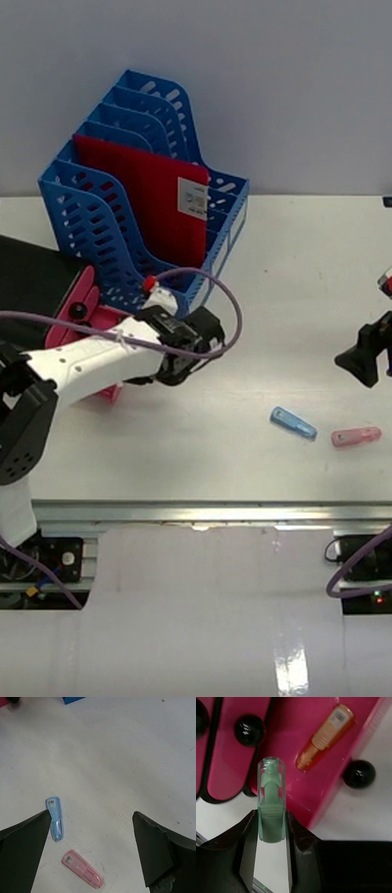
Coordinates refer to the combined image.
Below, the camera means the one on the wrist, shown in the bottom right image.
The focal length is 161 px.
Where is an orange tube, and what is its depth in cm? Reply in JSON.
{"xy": [323, 738], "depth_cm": 17.9}
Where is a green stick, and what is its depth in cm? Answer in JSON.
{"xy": [271, 799], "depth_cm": 13.2}
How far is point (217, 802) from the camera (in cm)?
19.8
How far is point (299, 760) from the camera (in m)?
0.21
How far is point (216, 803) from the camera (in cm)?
19.8
